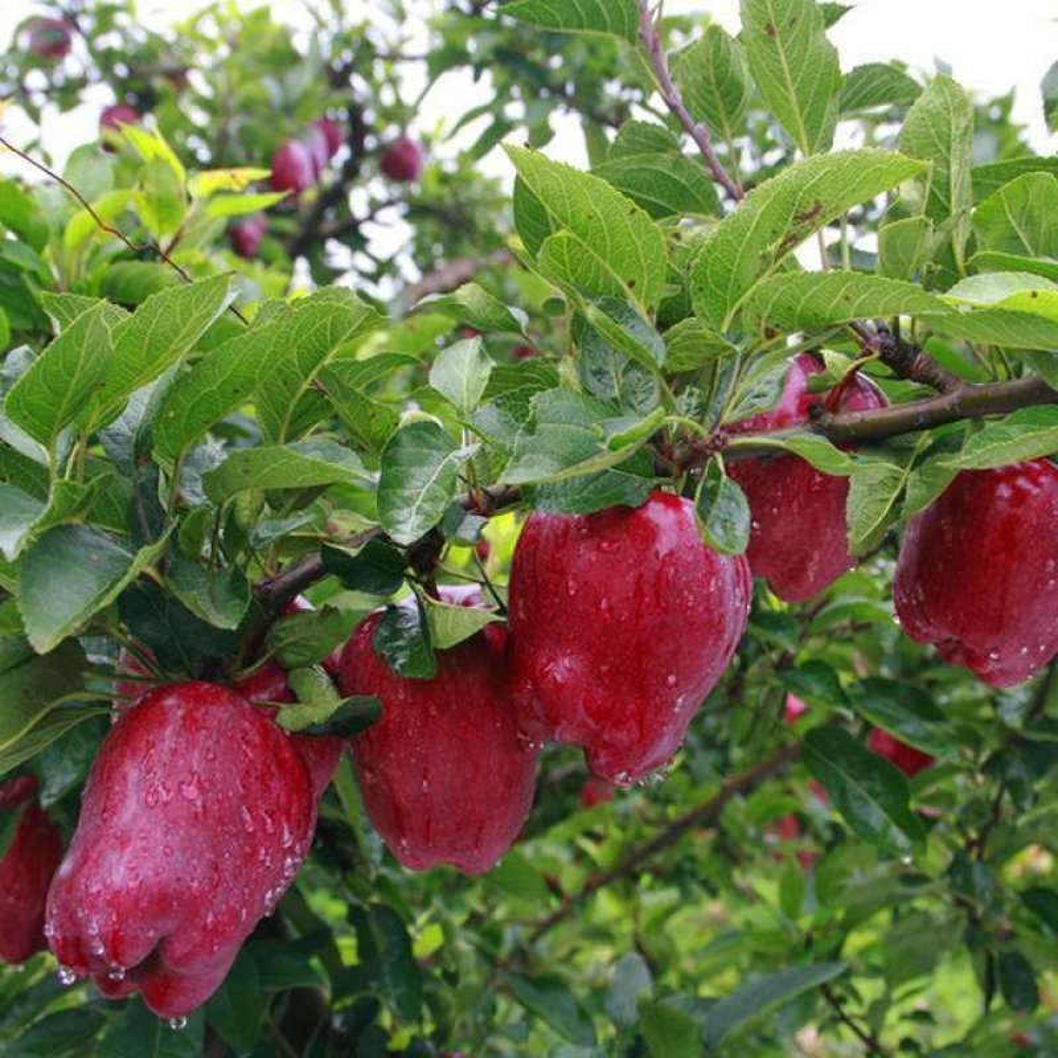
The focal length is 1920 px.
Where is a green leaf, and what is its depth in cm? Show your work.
Pixel: (784, 224)
Endpoints: (692, 292), (890, 152)
Apparent size = √((890 − 692)² + (292 − 152)²) = 242 px
Real size ≈ 6.7 cm
Depth = focal length × real size / apparent size = 1920 × 6.7 / 242 = 53.2 cm
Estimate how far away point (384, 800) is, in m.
0.598
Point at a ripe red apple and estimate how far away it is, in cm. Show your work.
Pixel: (180, 847)
Endpoints: (117, 995), (241, 698)
Apparent size = √((241 − 117)² + (995 − 698)²) = 322 px
Real size ≈ 9.1 cm
Depth = focal length × real size / apparent size = 1920 × 9.1 / 322 = 54.3 cm
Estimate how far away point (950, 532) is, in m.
0.593
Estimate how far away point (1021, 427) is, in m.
0.533
